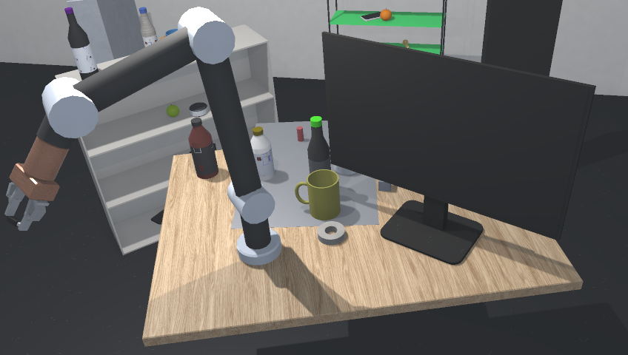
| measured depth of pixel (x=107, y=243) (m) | 2.90 |
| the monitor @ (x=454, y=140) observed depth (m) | 1.28 |
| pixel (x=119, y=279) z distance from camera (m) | 2.69 |
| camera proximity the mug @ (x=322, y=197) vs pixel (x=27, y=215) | pixel (x=27, y=215) |
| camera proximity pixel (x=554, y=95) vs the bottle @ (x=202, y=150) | pixel (x=554, y=95) |
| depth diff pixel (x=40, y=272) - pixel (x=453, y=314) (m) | 0.39 |
